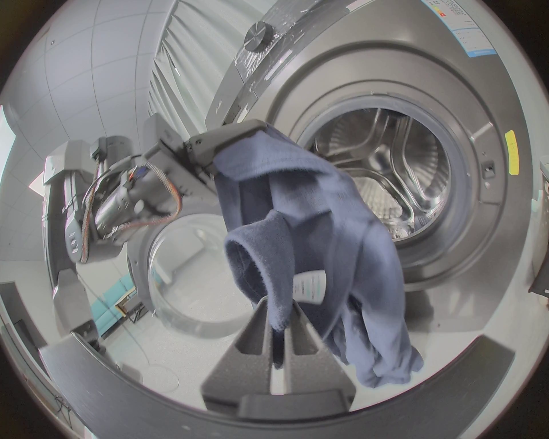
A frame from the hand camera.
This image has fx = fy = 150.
[INFO] the point at 232,105-the point at 242,211 closer to camera: The point at 242,211
[INFO] the point at 150,273-the point at 373,144 closer to camera: The point at 150,273
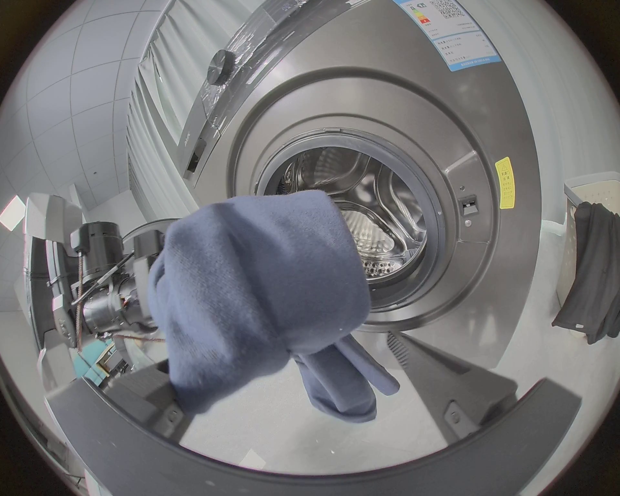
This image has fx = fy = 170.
[INFO] the point at 450,206-the point at 257,153 closer to camera: The point at 450,206
[INFO] the point at 406,233-the point at 366,142 closer to camera: The point at 366,142
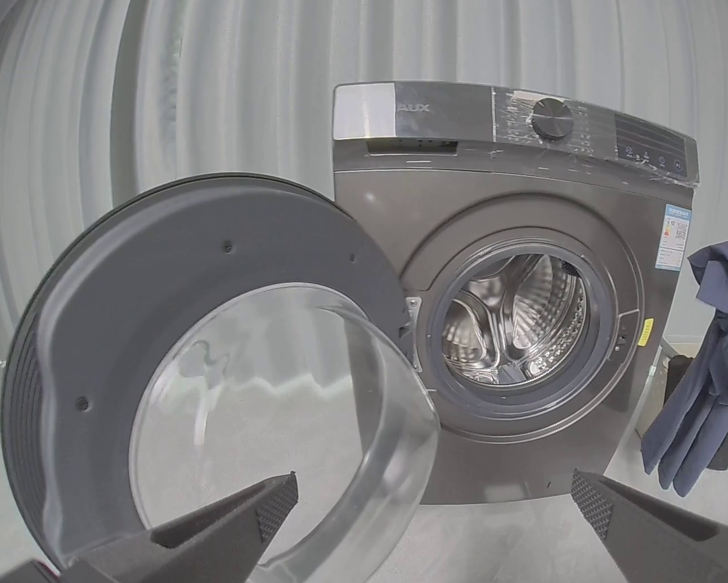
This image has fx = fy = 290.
[INFO] the point at 515,197-the point at 300,377 closer to camera: The point at 300,377
[INFO] the point at 292,251-the point at 363,124 closer to camera: The point at 292,251
